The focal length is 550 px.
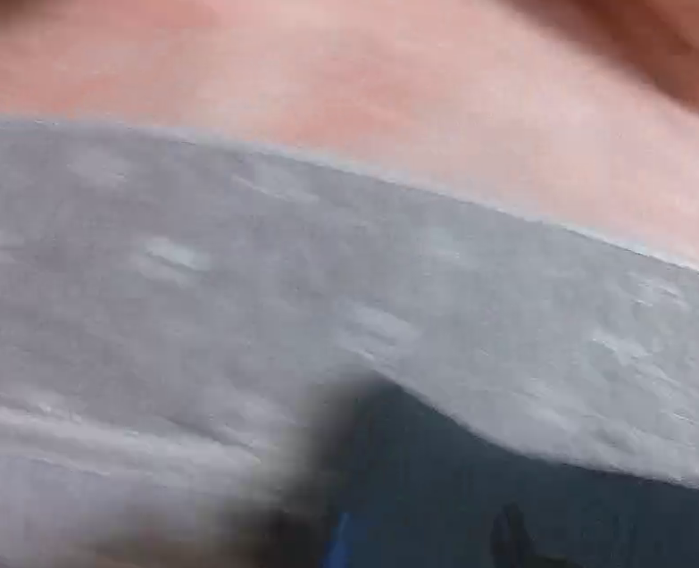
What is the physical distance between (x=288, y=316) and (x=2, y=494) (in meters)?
0.124

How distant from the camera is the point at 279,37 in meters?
0.339

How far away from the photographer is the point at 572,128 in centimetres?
35.9

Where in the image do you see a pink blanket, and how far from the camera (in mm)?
[426,64], 359 mm

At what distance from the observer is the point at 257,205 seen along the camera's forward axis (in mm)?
241

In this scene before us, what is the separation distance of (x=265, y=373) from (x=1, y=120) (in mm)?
207

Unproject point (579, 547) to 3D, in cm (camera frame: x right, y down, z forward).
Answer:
(8.4, 9.6, 17.4)

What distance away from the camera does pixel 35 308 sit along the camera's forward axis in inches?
7.36

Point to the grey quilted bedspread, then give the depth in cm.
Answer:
[112,269], 20.5 cm

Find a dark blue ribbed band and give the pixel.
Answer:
[612,528]

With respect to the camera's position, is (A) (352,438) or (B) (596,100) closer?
(A) (352,438)

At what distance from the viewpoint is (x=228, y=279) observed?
21.4cm

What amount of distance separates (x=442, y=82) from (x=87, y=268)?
0.252 m

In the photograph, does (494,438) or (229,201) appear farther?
(229,201)

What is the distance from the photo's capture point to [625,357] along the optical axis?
24.1cm

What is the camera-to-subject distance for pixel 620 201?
12.61 inches

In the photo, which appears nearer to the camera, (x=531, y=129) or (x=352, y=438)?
(x=352, y=438)

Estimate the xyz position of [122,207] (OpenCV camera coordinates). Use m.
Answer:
(-0.098, -0.035, 0.224)

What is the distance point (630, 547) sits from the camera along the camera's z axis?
177 mm

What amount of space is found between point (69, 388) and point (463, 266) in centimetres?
17.3
